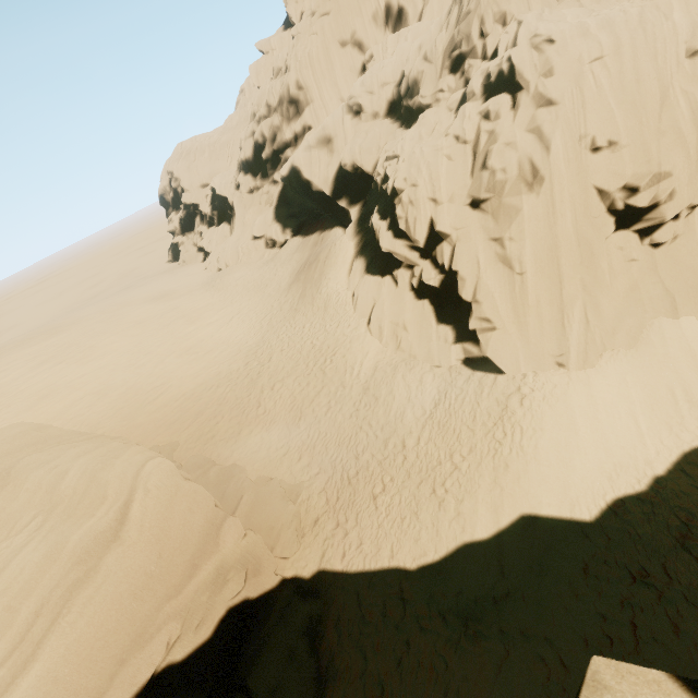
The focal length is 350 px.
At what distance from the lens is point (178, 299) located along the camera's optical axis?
3231 cm

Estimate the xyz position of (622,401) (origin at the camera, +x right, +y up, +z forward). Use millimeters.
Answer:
(8403, -1627, 10734)

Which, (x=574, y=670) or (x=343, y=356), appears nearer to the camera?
(x=574, y=670)

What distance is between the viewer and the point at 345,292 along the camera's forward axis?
20.7 meters

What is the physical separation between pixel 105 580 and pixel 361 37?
42.2 metres

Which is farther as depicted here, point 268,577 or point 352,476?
point 352,476

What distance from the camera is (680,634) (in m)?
6.88

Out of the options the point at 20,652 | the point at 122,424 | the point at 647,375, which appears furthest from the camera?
the point at 122,424

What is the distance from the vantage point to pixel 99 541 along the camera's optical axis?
827 cm

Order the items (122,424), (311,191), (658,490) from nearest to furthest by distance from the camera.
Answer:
(658,490) → (122,424) → (311,191)

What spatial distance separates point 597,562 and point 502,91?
1775 cm

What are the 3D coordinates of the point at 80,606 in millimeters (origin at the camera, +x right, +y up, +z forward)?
(-5681, -5451, 7375)

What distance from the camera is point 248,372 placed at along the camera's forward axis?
62.4ft

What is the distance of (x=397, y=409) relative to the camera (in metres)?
13.3

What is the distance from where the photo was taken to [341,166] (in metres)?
27.2

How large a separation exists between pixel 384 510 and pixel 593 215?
42.4ft

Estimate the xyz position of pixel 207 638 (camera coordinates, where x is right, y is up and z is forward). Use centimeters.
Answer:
(-344, -706, 851)

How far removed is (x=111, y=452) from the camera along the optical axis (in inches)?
392

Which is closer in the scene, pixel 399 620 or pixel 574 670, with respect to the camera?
pixel 574 670

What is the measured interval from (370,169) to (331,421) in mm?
17813

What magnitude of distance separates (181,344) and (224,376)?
6033mm

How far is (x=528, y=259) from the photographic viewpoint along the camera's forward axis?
12.2 meters

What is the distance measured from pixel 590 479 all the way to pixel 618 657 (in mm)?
3792
